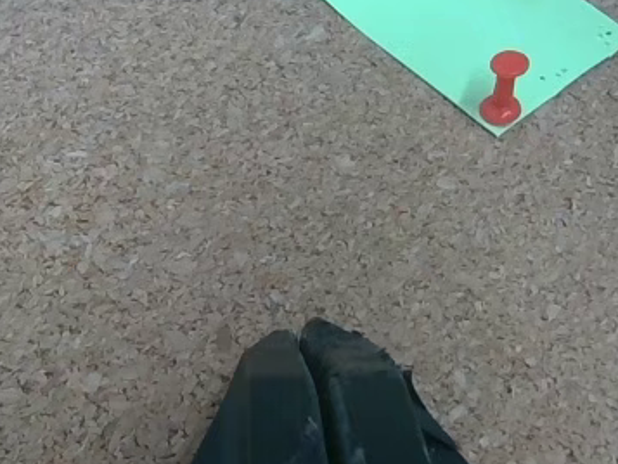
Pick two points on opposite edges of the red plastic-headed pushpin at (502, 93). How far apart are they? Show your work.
True size ≈ 1.5 cm
Edges: (497, 125), (511, 50)
Size in pixels = √((511 − 497)² + (125 − 50)²) = 76 px
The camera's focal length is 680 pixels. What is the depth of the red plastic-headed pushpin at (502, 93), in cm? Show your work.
Distance = focal length × true size / size in pixels = 680 × 1.5 / 76 = 13.4 cm
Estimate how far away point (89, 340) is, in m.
0.105
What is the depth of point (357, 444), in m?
0.066
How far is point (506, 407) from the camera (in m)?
0.105
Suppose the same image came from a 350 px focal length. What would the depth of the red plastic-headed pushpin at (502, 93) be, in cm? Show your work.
Distance = focal length × true size / size in pixels = 350 × 1.5 / 76 = 6.9 cm
